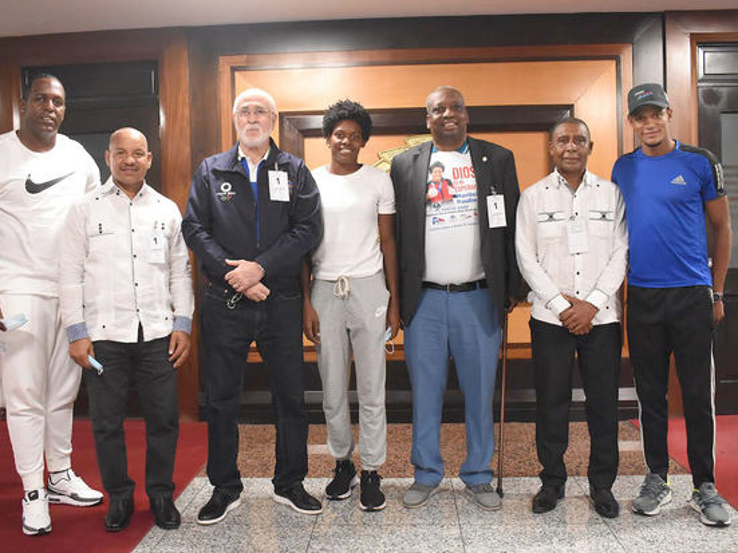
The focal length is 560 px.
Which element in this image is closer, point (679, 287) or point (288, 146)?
point (679, 287)

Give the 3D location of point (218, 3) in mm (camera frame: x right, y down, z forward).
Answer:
(-1005, -1830, 3739)

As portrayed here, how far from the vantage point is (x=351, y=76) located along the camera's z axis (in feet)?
13.5

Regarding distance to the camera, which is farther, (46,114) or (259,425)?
(259,425)

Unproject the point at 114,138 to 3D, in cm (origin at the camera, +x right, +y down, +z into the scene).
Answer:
(-111, -60, 243)

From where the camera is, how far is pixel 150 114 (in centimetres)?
419

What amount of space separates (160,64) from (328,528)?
3.43 m

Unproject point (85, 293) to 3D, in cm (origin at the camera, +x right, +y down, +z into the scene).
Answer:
(-122, 8, 239)

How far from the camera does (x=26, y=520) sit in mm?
2404

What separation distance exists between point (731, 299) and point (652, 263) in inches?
85.9

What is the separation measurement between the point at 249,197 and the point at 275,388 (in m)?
0.88

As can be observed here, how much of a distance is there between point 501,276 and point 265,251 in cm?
108

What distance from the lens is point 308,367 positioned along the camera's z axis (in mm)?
4245

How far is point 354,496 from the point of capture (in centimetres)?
276

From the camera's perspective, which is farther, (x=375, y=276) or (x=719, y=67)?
(x=719, y=67)

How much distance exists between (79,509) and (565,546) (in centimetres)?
219

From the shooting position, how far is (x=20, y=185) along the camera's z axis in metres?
2.52

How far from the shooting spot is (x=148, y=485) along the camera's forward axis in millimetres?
2466

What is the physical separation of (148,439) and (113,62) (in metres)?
3.05

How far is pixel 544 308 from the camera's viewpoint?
2560 mm

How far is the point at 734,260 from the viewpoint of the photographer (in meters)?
4.21
